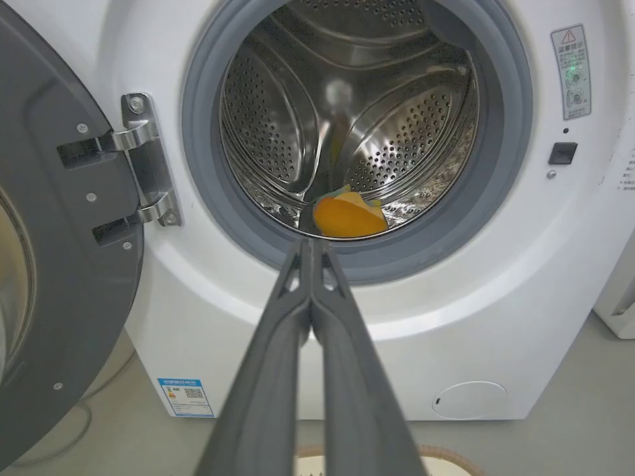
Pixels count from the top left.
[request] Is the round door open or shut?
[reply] The round door is open.
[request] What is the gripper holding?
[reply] The gripper isn't holding anything.
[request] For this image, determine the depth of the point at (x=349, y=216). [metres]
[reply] Roughly 0.58 meters
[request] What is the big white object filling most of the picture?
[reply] It is a front-loading washing machine.
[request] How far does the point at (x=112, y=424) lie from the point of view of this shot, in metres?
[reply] Roughly 0.58 meters
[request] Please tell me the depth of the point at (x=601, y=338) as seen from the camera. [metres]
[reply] Roughly 0.70 meters
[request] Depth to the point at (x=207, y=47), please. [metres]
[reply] Roughly 0.27 meters
